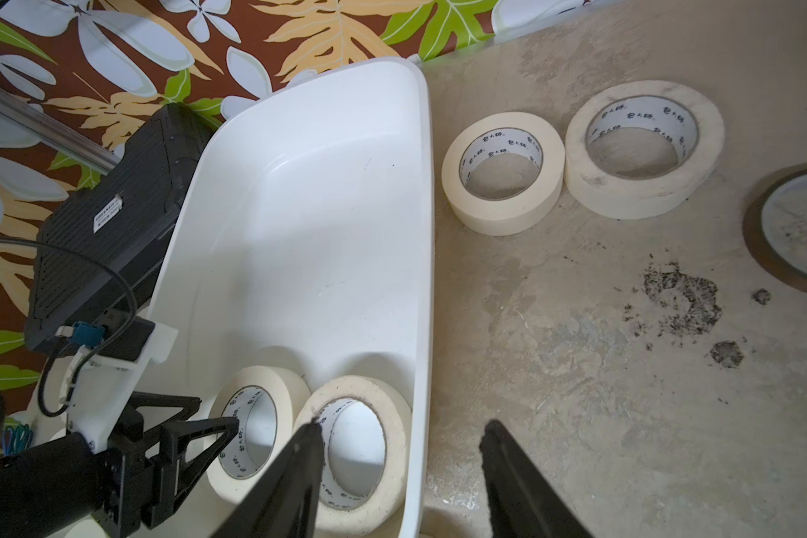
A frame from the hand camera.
- What distance separates the cream art tape roll located at (350,514) from the camera?
(a) 24.3cm
(b) 11.2cm
- a
- left or right of the gripper, the cream art tape roll located at (350,514)?
(a) right
(b) left
- b
